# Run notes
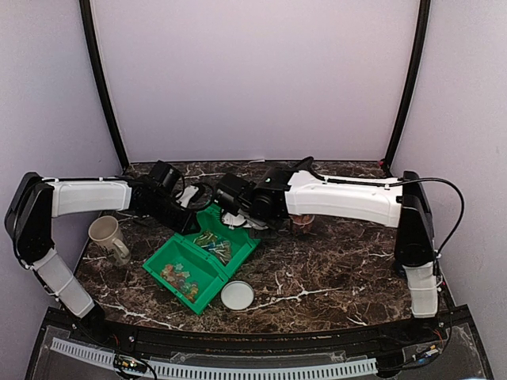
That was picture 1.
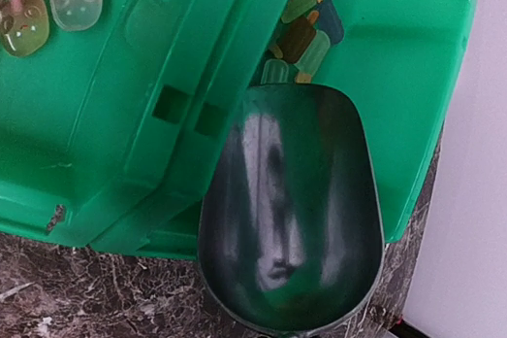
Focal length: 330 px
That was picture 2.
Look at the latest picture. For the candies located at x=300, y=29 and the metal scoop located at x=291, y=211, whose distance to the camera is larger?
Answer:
the candies
